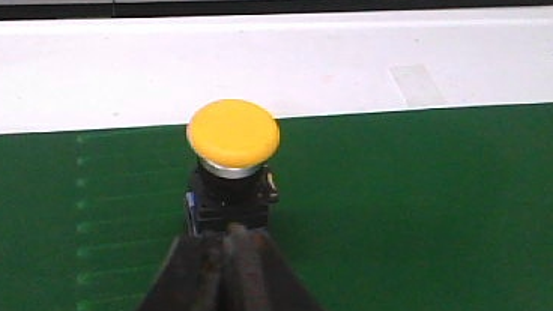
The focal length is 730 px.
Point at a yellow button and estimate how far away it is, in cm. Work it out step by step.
Position in the image: (230, 132)
Endpoints: (187, 134), (278, 134)
Apparent span = 278 - 187 = 91 px
Physical span ≈ 3.8 cm
Distance from the camera = focal length × physical span / apparent span = 730 × 3.8 / 91 = 30.5 cm
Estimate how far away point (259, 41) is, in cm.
58.7
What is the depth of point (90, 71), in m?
0.546
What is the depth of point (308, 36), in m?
0.596
